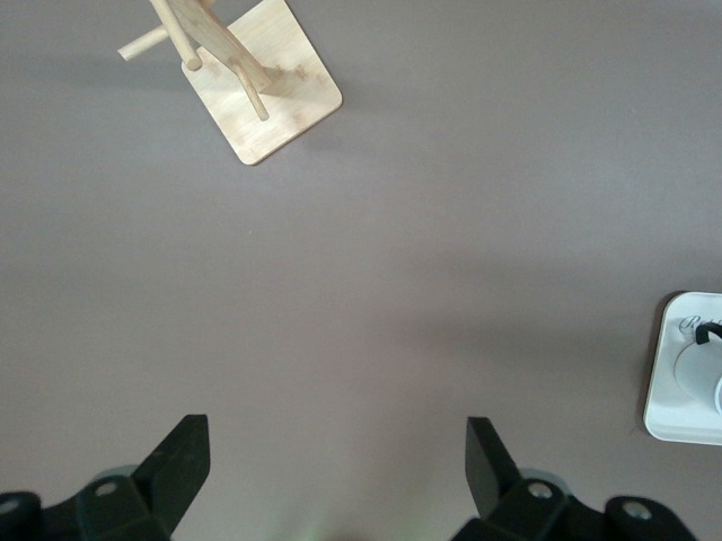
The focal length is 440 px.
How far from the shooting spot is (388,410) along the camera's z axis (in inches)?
25.60

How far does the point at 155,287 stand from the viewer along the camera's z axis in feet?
2.08

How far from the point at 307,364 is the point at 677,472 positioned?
0.57 meters

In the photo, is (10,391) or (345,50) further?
(10,391)

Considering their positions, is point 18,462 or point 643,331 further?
point 18,462

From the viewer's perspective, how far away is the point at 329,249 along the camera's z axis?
614 millimetres

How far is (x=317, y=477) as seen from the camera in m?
0.67

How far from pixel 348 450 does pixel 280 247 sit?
324mm

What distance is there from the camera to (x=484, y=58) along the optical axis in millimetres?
562

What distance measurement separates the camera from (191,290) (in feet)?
2.08

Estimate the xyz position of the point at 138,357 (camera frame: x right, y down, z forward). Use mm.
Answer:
(-341, 124, 654)

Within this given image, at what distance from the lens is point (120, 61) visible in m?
0.58

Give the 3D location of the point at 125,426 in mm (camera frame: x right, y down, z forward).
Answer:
(-371, 236, 674)

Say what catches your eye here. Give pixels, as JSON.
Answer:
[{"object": "rack", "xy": [265, 96]}]

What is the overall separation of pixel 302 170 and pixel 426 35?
0.779 ft

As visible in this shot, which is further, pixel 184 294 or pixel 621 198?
pixel 184 294

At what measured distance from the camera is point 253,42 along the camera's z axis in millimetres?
564

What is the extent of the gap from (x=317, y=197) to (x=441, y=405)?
0.35m
